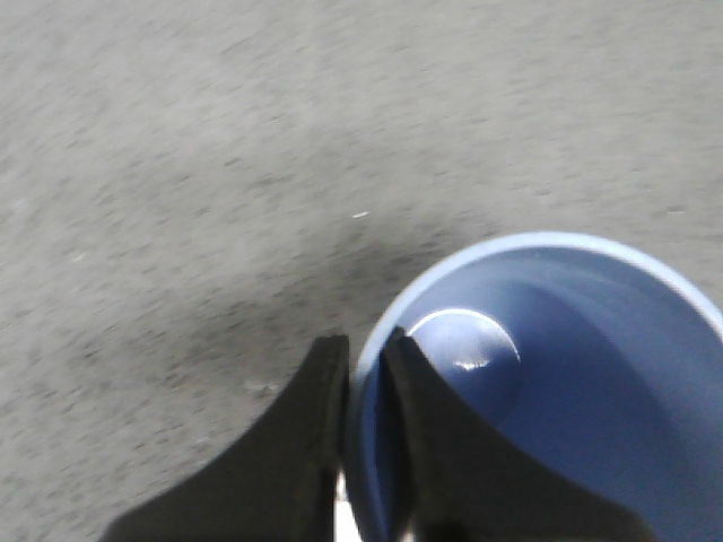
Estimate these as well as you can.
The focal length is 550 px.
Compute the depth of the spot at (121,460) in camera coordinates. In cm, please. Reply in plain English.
Maybe 21.7 cm.

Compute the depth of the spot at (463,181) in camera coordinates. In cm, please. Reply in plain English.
Maybe 25.8 cm.

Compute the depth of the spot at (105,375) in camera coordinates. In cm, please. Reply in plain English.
Maybe 22.3 cm.

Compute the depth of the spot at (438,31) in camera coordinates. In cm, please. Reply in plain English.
Maybe 27.5 cm.

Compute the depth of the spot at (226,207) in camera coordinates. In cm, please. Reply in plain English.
Maybe 24.4 cm.

